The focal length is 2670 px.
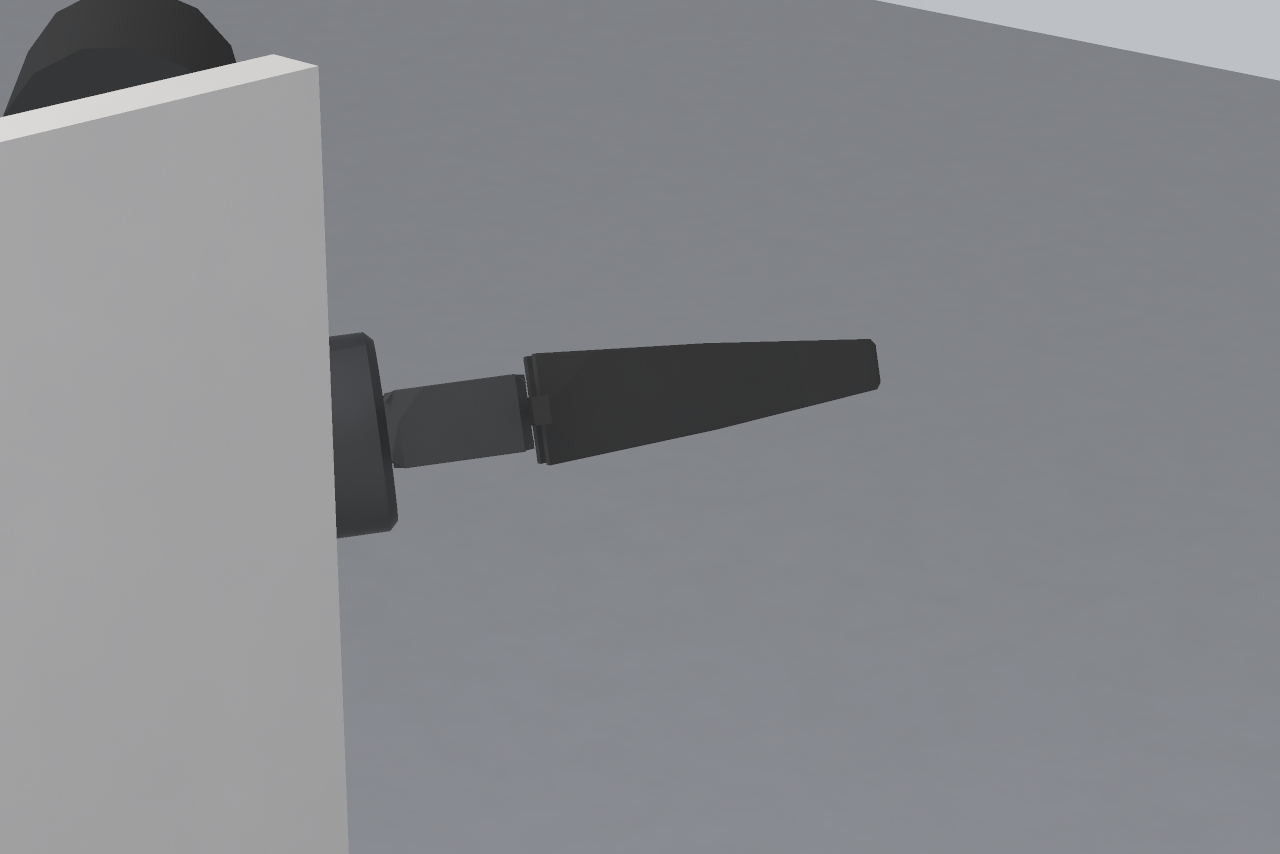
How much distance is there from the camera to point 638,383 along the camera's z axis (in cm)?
88.8

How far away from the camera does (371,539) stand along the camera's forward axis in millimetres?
3270

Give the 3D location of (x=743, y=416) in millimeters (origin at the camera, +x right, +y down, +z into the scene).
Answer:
(35, -4, 895)

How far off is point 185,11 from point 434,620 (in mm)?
2217

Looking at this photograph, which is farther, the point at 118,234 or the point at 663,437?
the point at 663,437

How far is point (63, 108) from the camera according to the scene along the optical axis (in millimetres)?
730

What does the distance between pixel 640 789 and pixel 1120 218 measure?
6.860 ft

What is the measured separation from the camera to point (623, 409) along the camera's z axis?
88.7cm

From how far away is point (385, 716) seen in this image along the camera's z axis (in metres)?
2.849

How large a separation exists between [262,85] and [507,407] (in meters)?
0.147

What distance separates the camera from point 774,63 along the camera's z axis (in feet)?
17.884

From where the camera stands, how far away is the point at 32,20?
18.853ft

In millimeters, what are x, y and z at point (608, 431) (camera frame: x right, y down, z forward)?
(-10, 1, 886)

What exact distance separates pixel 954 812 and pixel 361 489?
6.169 feet

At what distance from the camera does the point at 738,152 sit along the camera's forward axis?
4.849 m

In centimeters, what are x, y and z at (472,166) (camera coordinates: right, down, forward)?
(-29.8, -46.4, 475.3)

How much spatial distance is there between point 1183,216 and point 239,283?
3891 millimetres

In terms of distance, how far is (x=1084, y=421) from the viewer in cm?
364.7

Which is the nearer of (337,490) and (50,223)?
(50,223)

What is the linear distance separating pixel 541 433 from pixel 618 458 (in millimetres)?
2594

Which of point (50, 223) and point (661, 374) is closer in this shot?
point (50, 223)
